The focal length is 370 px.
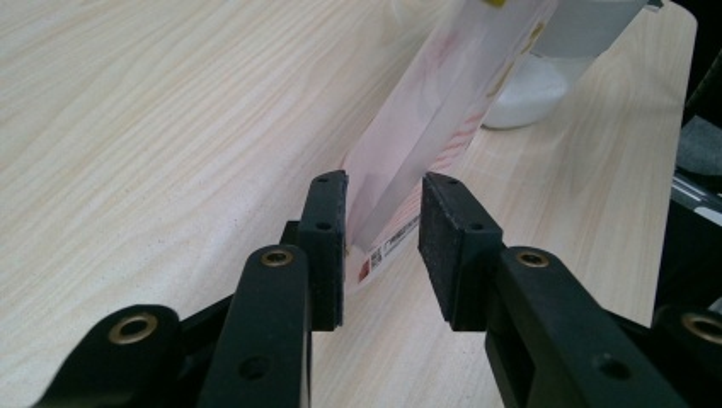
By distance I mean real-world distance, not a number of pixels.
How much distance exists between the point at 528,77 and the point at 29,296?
29.2cm

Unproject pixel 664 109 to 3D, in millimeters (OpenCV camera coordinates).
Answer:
(262, -82, 315)

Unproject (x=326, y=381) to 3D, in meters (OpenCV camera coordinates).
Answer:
(-0.016, 0.083, 0.171)

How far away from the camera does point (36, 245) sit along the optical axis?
7.07 inches

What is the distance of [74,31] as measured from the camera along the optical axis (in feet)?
0.820

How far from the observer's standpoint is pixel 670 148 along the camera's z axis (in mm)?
292

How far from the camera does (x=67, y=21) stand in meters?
0.254

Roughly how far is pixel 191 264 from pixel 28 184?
99 millimetres

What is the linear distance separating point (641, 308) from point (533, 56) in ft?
0.531

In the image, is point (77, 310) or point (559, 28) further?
point (559, 28)

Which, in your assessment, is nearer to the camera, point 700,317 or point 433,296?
point 700,317

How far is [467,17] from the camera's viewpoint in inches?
4.63

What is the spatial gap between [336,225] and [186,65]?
8.89 inches

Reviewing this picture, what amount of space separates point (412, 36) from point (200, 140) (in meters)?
0.193

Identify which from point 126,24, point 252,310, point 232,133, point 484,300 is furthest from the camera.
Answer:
point 126,24

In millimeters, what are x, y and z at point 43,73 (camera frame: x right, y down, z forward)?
(-198, -81, 229)

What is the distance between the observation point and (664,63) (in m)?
0.351

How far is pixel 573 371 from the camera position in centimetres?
4.9

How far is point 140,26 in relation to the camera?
0.263m

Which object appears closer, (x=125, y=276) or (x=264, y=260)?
(x=264, y=260)

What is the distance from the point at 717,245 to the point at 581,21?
0.976ft

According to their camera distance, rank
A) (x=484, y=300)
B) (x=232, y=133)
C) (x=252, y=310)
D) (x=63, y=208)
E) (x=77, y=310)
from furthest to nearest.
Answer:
(x=232, y=133) → (x=63, y=208) → (x=77, y=310) → (x=484, y=300) → (x=252, y=310)

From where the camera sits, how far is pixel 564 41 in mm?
204
